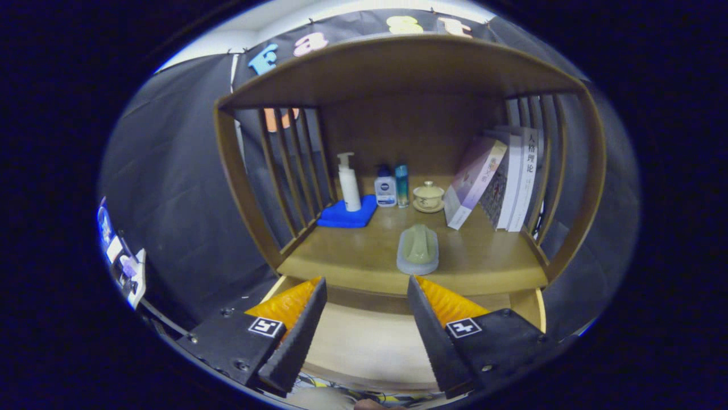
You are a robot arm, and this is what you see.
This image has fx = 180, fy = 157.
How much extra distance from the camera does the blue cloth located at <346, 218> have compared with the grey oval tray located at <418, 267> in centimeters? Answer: 18.6 cm.
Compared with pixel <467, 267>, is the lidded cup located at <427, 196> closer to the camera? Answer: No.
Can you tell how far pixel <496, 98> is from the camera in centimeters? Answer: 30.5 cm.
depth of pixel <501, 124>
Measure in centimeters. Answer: 34.0 cm.
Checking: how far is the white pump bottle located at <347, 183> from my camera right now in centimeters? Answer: 48.8 cm.
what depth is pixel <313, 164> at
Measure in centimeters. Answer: 46.8 cm.
